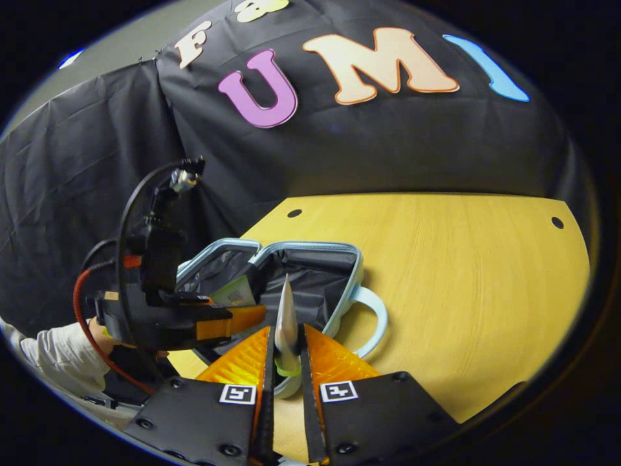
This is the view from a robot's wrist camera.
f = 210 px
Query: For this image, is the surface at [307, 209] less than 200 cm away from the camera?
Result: yes
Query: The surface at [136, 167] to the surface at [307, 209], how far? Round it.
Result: 70 cm
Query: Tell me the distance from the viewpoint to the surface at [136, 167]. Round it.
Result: 54 cm
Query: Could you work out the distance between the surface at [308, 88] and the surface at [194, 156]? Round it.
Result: 60 cm
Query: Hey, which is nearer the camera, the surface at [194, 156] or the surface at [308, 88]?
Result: the surface at [308, 88]
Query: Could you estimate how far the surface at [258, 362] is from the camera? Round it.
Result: 9 cm
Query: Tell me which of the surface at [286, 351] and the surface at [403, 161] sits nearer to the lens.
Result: the surface at [286, 351]
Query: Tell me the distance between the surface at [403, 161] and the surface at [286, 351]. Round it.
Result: 63 cm
